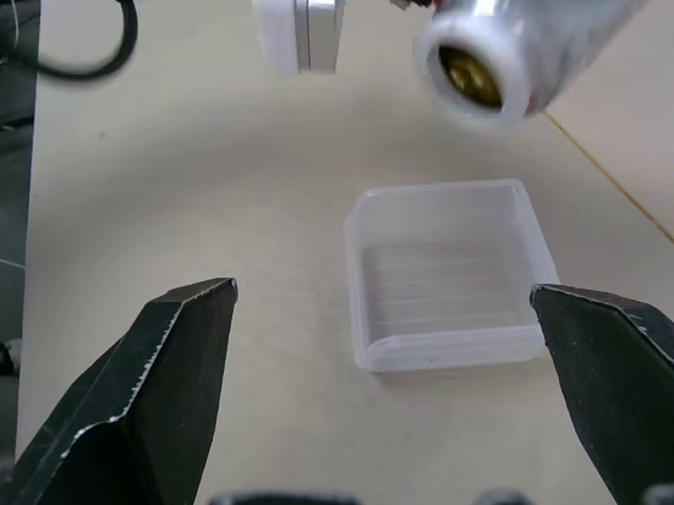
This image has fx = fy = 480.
**Question:** For the spot at (588, 342) and the spot at (272, 7), whose distance to the camera is larger?
**Answer:** Looks like the spot at (272, 7).

**Question:** How far apart are the spot at (667, 407) and the spot at (272, 7) in real space, point to point, in inches? Roughly is fine.
**Answer:** Around 7 inches.

**Question:** Distance of the spot at (367, 457) from the lens, in inches? Roughly is fine.
**Answer:** It's about 9 inches away.

**Question:** Distance of the spot at (569, 147) from the lens, in inches? Roughly is fine.
**Answer:** Roughly 14 inches.

**Question:** Give me the range from the camera to the spot at (218, 353). In inches, please. Roughly is fine.
**Answer:** Somewhere near 4 inches.

**Question:** Does the camera see the spot at (532, 88) from a shorter distance than the spot at (667, 407)? (Y/N)
**Answer:** N

